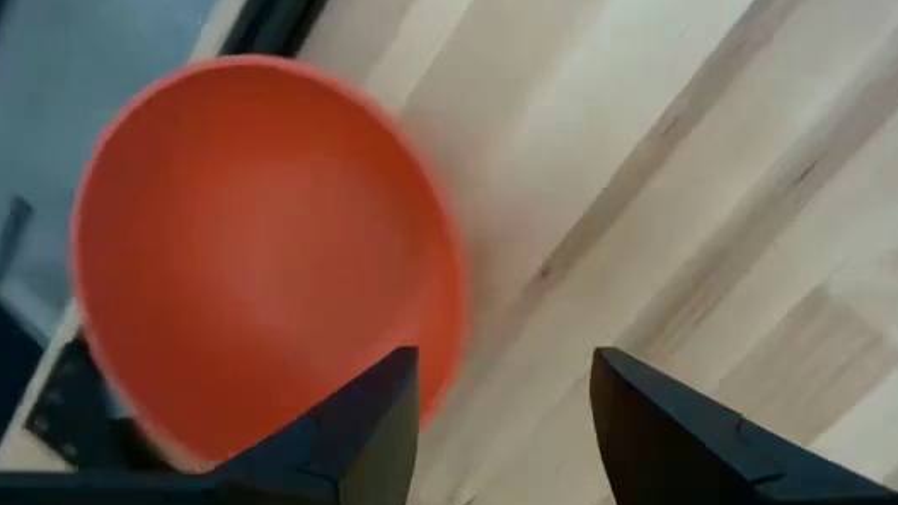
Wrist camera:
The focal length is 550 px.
What's the distance from the claw tips to the red bowl seen at (x=251, y=249)? -> 0.200 meters
